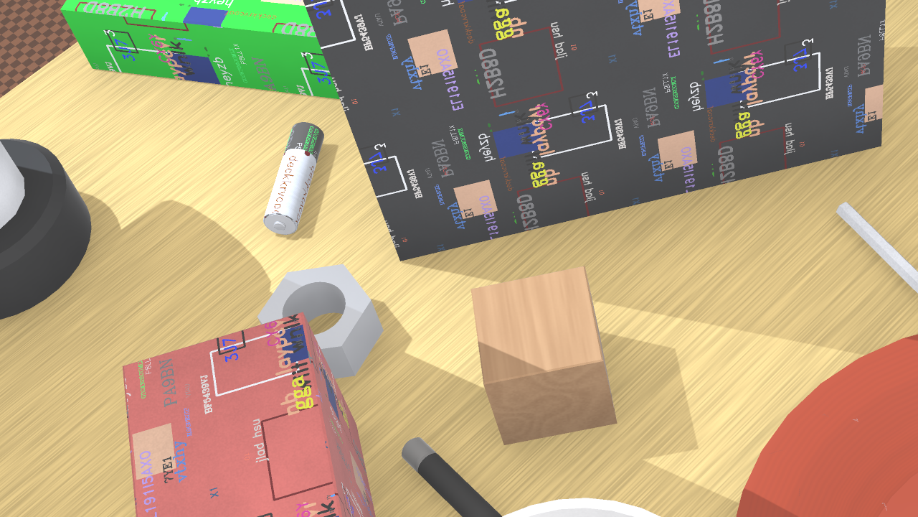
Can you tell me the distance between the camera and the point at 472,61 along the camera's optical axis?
0.528 m

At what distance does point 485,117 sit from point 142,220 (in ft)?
0.583

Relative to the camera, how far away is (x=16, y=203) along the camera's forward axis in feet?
2.021

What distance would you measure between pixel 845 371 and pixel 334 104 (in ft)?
0.857

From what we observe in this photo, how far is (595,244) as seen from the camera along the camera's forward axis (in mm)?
593

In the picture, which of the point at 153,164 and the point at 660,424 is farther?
the point at 153,164

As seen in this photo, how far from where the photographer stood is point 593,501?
40.4cm

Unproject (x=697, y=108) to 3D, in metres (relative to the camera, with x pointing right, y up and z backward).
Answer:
(0.088, 0.055, -0.562)

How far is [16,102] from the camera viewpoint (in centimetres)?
71.1

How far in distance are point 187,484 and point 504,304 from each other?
0.128 m

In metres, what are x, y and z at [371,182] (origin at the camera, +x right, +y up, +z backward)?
(-0.032, 0.028, -0.568)

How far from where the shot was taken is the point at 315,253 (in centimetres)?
61.8

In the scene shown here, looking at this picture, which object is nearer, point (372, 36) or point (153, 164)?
point (372, 36)

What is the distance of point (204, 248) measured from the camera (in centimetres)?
63.2

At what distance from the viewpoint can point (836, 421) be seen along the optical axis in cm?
51.0

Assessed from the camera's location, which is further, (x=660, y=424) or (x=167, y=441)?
(x=660, y=424)

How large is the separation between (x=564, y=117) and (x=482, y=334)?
0.291 ft
